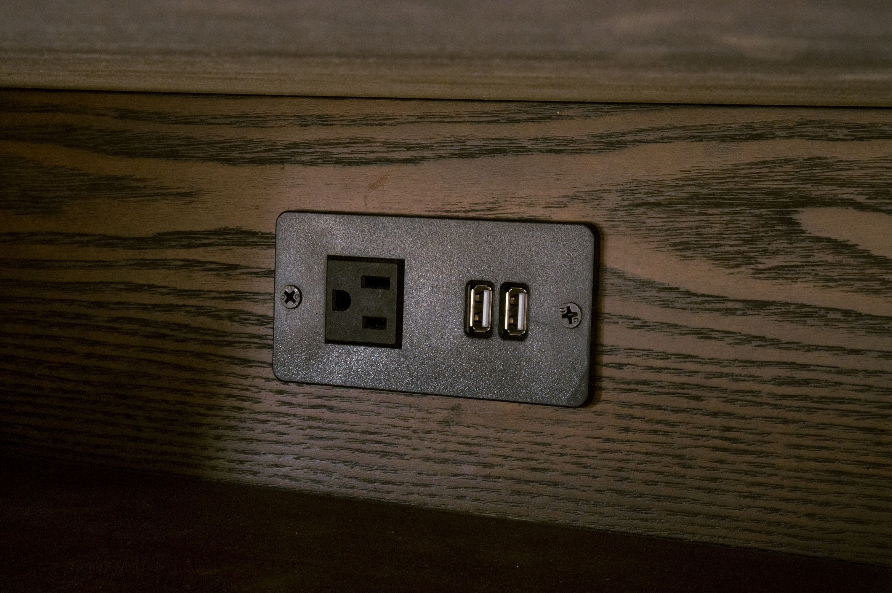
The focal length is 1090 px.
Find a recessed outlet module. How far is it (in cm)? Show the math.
Location: (436, 305)
Edges: (275, 292), (594, 319)
Apparent size = sqrt((594 - 275)^2 + (319 - 292)^2) = 320 px
Actual size: about 9.7 cm
Distance from the camera = focal length * actual size / apparent size = 1090 * 9.7 / 320 = 33.0 cm
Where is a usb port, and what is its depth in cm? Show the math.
Location: (514, 311)
Edges: (513, 339), (515, 283)
Apparent size = sqrt((515 - 513)^2 + (339 - 283)^2) = 56 px
Actual size: about 1.7 cm
Distance from the camera = focal length * actual size / apparent size = 1090 * 1.7 / 56 = 33.1 cm
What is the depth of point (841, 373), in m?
0.306
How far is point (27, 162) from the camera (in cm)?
36.4
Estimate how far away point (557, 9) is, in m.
0.214
